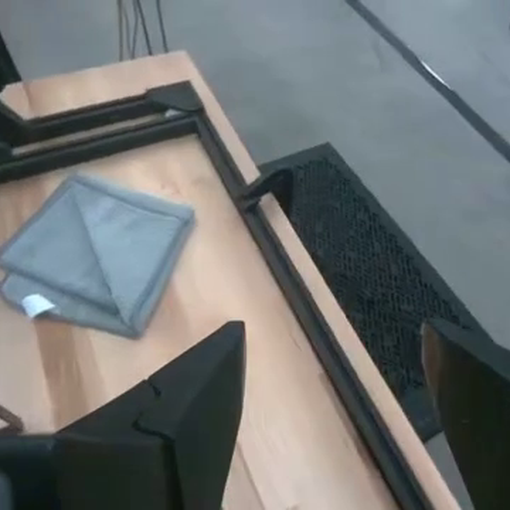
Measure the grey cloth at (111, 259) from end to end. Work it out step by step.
Actual span ≈ 16.8 cm
Edge pixels: (18, 231), (169, 276)
Apparent span = √((169 − 18)² + (276 − 231)²) = 158 px
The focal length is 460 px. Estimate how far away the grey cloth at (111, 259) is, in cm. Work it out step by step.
Distance = focal length × actual span ÷ apparent span = 460 × 16.8 ÷ 158 = 48.9 cm
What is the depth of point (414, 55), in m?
2.27
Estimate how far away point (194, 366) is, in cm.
8.0
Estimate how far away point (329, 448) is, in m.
0.39
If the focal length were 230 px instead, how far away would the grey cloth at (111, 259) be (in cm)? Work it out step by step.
Distance = focal length × actual span ÷ apparent span = 230 × 16.8 ÷ 158 = 24.5 cm
